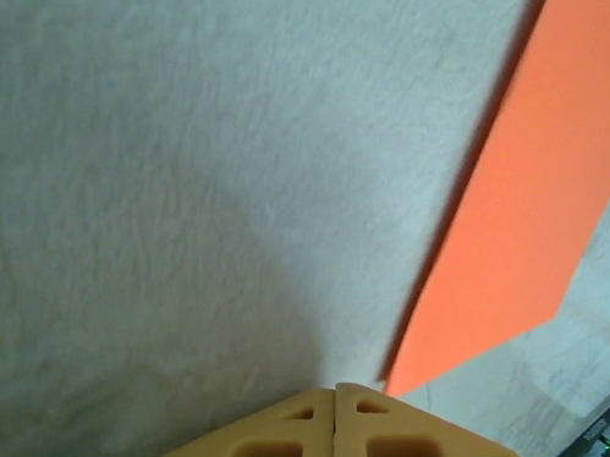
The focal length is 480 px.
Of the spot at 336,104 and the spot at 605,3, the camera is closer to the spot at 336,104.
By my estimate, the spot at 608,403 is 17 in from the camera.
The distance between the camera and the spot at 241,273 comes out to 3 in.
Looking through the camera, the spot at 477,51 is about 3 in away.
